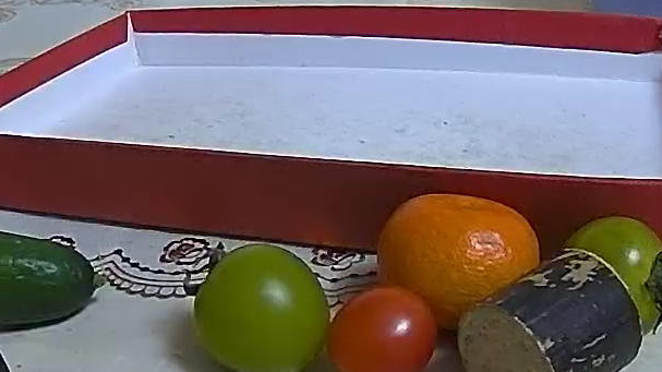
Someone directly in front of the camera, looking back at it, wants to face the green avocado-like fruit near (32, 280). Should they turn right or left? right
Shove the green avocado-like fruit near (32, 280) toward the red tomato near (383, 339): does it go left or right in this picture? right
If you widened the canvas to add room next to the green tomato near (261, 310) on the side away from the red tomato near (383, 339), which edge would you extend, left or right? left
